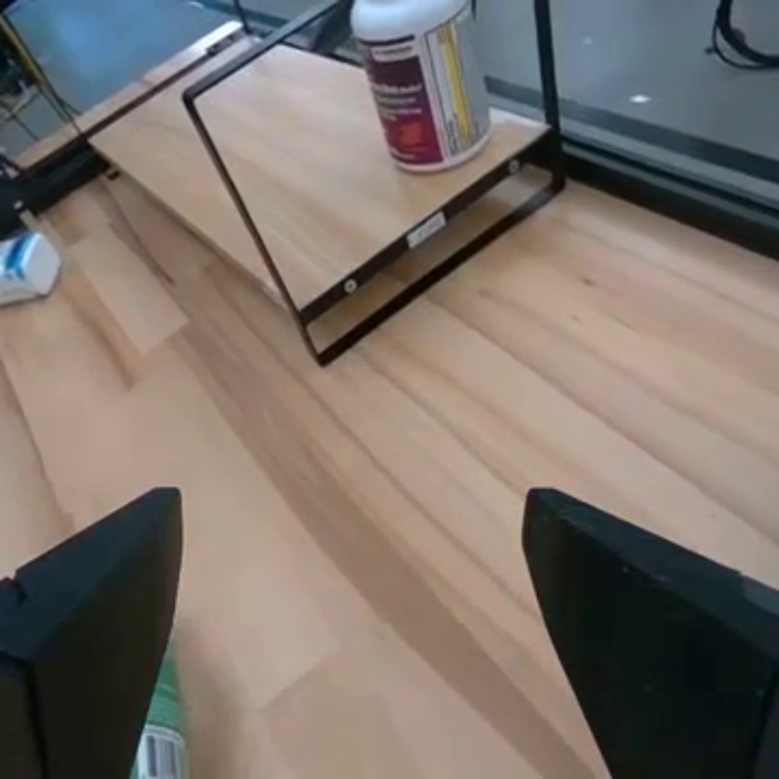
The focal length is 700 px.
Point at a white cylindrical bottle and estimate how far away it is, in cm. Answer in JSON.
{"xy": [414, 33], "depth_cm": 37.0}
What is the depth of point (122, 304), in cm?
55.3
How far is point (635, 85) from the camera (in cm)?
193.7
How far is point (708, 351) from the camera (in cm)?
34.0
